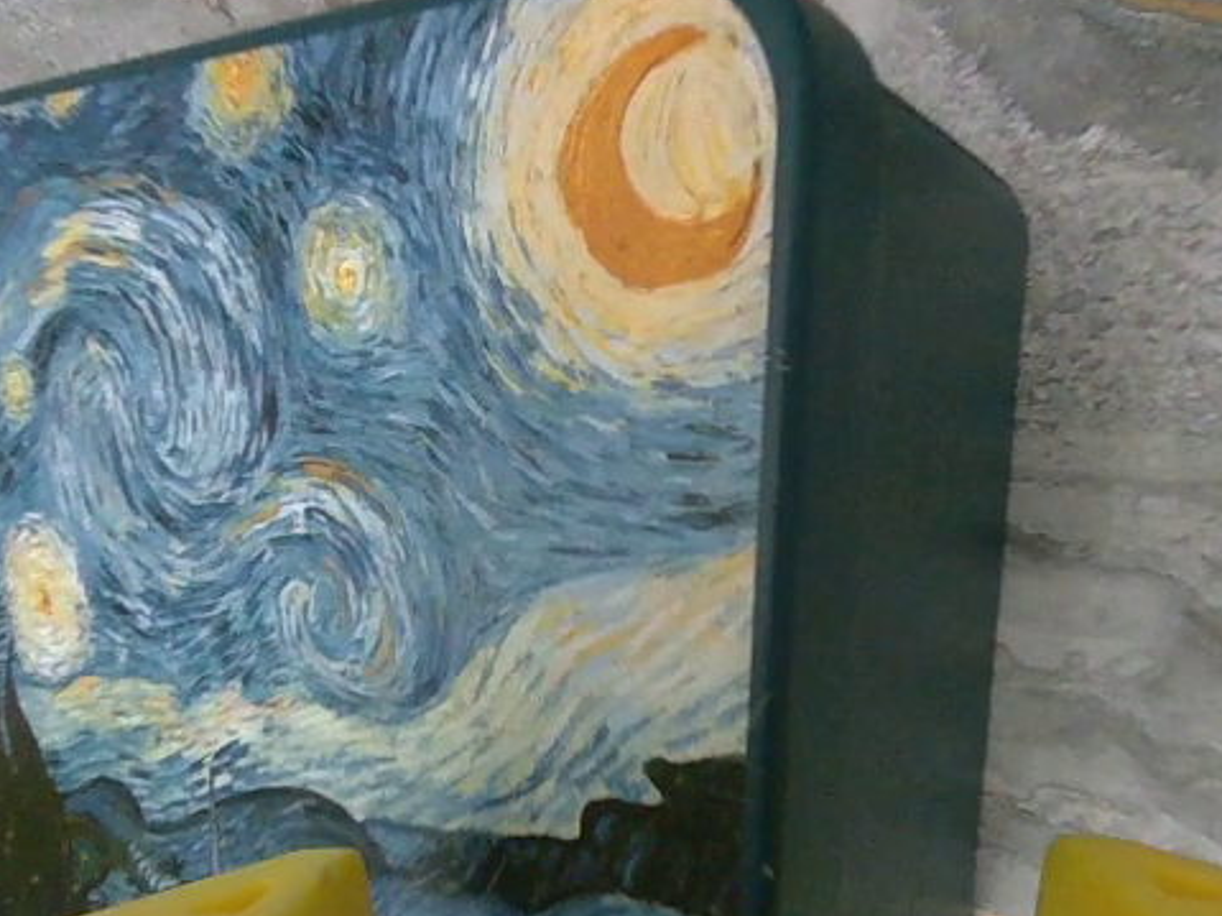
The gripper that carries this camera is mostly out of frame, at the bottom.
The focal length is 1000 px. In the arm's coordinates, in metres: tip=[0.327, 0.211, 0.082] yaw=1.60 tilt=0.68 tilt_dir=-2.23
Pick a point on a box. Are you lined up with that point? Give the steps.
Box: pixel (386, 412)
Where the gripper would land if it went straight down: (707, 890)
Offset right in the picture: about -0.030 m
Offset up in the picture: about 0.046 m
Picture right, in the arm's axes = (cos(yaw), sin(yaw)) = (cos(1.60), sin(1.60)) = (-0.029, 1.000)
Picture up, in the arm's axes = (-sin(yaw), cos(yaw)) = (-1.000, -0.029)
Move = offset right * picture right + offset up * picture up = -0.030 * (-0.029, 1.000) + 0.046 * (-1.000, -0.029) = (-0.045, -0.031) m
New position = tip + move = (0.327, 0.211) + (-0.045, -0.031) = (0.282, 0.180) m
Length of the move = sqrt((-0.045)^2 + (-0.031)^2) = 0.055 m
Lined up (within 0.02 m)? 0.055 >= 0.02, so no
